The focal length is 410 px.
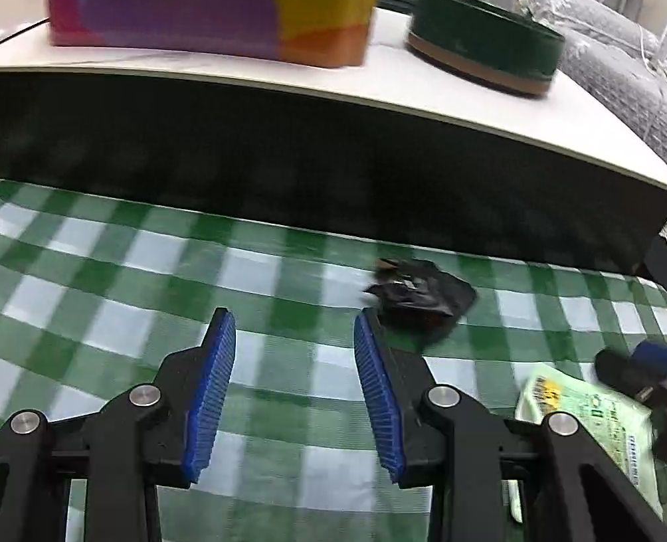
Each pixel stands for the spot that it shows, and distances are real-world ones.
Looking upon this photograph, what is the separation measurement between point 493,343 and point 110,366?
21.4 centimetres

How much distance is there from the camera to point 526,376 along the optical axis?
22.3 centimetres

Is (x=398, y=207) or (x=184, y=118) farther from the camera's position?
(x=398, y=207)

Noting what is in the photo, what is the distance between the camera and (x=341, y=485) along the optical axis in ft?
0.543

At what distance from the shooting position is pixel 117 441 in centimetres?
6.3

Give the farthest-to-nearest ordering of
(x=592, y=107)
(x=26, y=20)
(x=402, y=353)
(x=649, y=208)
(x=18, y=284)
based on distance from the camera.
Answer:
(x=26, y=20)
(x=592, y=107)
(x=649, y=208)
(x=18, y=284)
(x=402, y=353)

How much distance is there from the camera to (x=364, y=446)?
0.180m

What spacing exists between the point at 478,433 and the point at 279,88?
19.8 cm

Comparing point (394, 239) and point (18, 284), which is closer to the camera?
point (18, 284)

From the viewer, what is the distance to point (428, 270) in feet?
0.795

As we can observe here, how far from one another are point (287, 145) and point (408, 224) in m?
0.097

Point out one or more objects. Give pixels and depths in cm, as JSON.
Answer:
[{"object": "white cabinet", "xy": [429, 109], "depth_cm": 21.6}, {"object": "green round tin", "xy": [483, 48], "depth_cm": 25.9}, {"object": "green checked cloth", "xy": [30, 262], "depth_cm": 20.3}, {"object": "black crumpled wrapper", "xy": [420, 298], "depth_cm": 22.5}]

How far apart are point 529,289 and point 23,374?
1.046 ft

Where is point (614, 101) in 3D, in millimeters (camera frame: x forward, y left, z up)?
(890, -816, 440)

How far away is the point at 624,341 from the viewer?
254mm

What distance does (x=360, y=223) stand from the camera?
270 millimetres

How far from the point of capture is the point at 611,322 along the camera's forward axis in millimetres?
265

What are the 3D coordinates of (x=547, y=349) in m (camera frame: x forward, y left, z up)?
(0.239, -0.140, -0.055)
